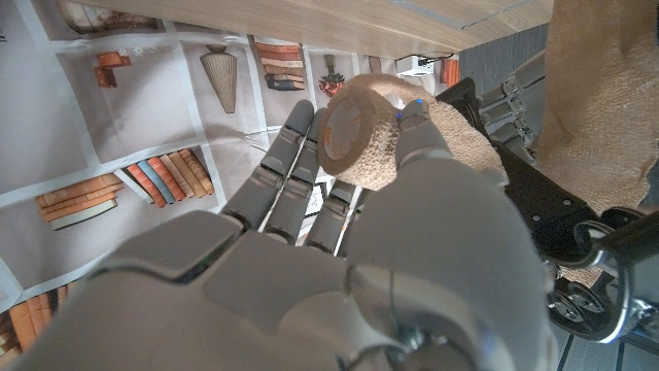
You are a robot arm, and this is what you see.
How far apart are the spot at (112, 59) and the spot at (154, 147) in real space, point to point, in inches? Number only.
6.2
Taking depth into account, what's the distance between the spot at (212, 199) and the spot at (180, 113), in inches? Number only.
7.3
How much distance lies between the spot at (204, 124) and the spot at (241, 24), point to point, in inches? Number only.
8.6
